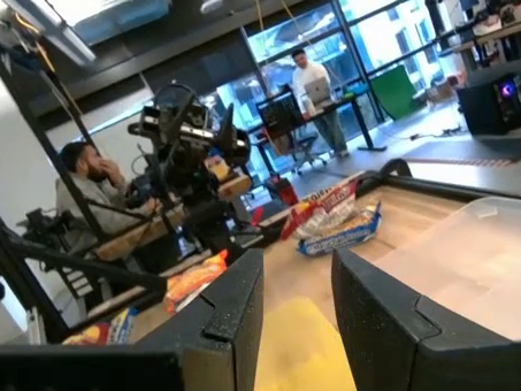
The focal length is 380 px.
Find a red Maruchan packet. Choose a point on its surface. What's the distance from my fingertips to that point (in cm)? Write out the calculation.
Where the fingertips would meet: at (307, 271), depth ≈ 10.9 cm
Red Maruchan packet: at (327, 207), depth ≈ 60.7 cm
Forward = object depth - fingertip depth = 60.7 - 10.9 = 49.8 cm
Right of the fingertips ≈ 8.0 cm
Down from the fingertips ≈ -1.8 cm
Total distance = sqrt(forward^2 + right^2 + down^2) = sqrt(49.8^2 + 8.0^2 + (-1.8)^2) = 50.5 cm
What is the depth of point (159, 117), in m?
0.576
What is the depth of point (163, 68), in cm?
413.5
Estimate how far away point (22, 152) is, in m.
3.550
